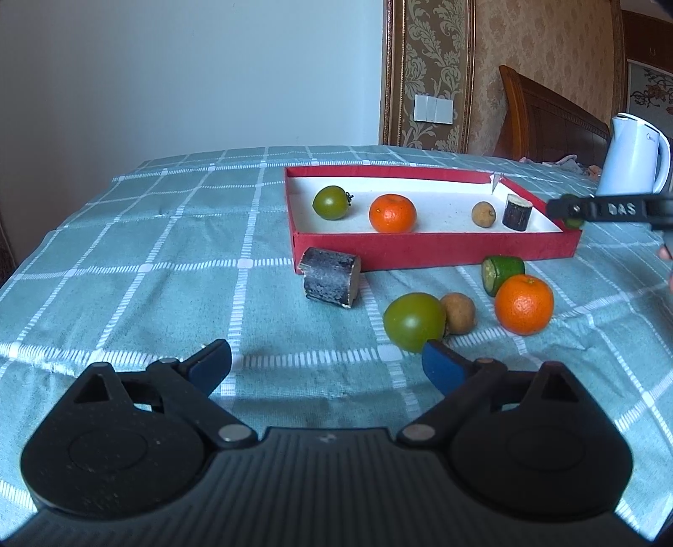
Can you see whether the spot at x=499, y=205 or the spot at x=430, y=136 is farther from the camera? the spot at x=430, y=136
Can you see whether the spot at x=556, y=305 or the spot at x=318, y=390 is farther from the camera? the spot at x=556, y=305
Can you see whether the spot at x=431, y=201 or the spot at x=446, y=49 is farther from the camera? the spot at x=446, y=49
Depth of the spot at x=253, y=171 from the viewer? 0.485 m
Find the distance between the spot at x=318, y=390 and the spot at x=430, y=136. 1.017 m
